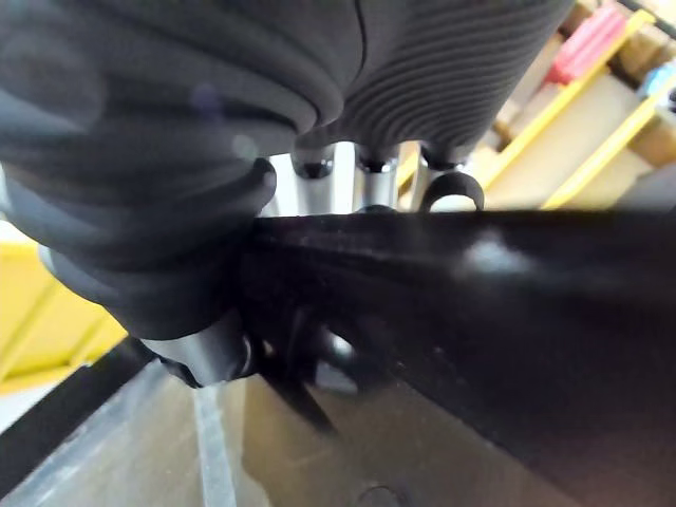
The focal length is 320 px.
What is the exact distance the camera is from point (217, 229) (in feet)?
0.206

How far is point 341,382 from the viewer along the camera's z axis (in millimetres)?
68

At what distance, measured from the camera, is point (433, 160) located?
0.370 ft

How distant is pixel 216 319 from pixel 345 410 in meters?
0.036

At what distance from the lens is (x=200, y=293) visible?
6.9 centimetres

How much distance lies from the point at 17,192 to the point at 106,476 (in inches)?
3.34

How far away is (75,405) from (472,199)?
0.517ft

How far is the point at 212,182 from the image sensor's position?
0.056 meters

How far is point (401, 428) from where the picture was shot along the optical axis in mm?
62

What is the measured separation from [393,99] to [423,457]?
0.253ft

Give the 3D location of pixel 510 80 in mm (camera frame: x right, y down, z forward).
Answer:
(41, -42, 72)

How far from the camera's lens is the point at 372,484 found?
69 mm

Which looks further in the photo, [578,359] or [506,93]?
[506,93]

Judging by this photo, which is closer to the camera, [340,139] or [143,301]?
[143,301]

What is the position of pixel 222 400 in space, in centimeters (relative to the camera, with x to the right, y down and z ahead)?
(-3.0, 3.7, 8.9)

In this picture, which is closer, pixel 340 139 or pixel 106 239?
pixel 106 239

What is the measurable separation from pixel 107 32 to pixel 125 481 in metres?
0.105

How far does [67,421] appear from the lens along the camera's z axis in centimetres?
11.1

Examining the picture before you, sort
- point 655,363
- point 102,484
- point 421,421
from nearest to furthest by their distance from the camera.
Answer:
1. point 655,363
2. point 421,421
3. point 102,484

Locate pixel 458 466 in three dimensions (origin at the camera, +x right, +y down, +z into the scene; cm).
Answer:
(2.3, 3.5, 5.6)

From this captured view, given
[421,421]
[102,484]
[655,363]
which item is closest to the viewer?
[655,363]

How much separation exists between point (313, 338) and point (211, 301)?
2.4 centimetres

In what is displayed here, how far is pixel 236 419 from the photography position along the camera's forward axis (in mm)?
86
